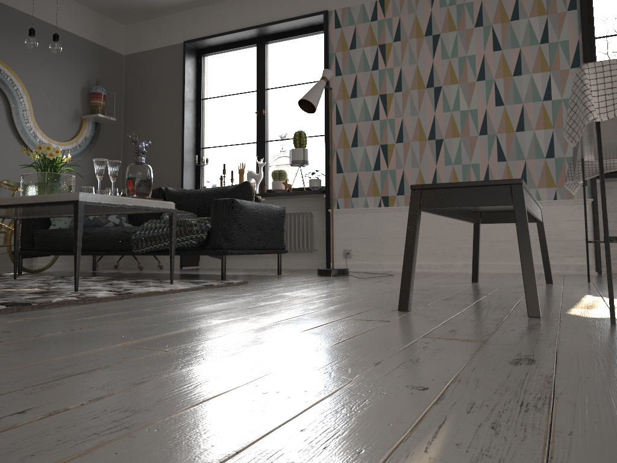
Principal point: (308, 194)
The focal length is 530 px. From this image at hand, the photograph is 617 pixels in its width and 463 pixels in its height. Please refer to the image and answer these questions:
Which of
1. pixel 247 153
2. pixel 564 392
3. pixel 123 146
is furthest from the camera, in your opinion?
pixel 247 153

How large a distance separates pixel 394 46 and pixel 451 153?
1.18 meters

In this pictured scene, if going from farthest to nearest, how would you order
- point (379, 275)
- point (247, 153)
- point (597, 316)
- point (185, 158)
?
1. point (247, 153)
2. point (185, 158)
3. point (379, 275)
4. point (597, 316)

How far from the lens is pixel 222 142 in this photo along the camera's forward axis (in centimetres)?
4370

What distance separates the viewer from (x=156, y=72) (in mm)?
6377

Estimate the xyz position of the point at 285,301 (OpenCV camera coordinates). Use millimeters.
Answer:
(-97, 455, 2277)

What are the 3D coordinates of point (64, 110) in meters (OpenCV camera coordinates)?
(-2.66, -0.92, 5.79)

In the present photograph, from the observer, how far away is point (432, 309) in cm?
195

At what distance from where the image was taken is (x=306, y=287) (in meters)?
3.05

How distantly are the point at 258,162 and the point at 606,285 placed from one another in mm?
3598

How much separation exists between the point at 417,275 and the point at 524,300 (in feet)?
6.15

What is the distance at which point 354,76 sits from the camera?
525cm

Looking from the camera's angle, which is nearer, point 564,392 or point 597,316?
point 564,392

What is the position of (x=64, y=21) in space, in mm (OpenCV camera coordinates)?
(-2677, -1906, 5856)

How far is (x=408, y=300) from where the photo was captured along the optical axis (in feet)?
6.17

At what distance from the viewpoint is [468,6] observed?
190 inches

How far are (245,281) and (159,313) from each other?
59.2 inches

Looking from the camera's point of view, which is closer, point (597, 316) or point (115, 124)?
point (597, 316)

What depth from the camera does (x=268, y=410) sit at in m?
0.75

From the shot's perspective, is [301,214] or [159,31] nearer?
[301,214]

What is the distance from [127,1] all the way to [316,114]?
34451mm

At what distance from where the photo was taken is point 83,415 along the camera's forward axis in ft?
2.44

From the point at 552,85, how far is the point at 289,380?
14.0ft
